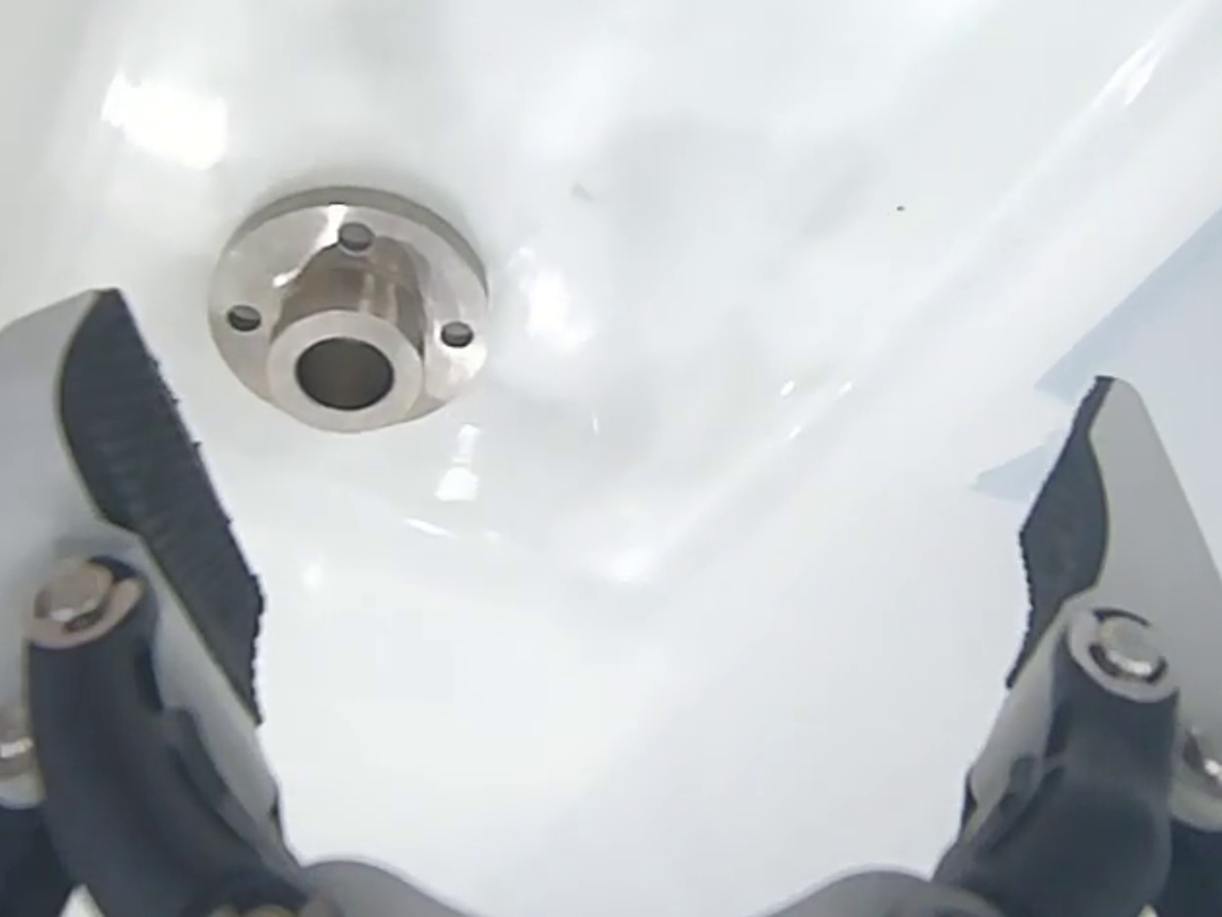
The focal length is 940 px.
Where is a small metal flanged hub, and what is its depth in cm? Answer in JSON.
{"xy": [345, 306], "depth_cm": 17.0}
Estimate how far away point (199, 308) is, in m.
0.193
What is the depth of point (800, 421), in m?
0.235
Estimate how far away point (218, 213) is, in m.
0.181
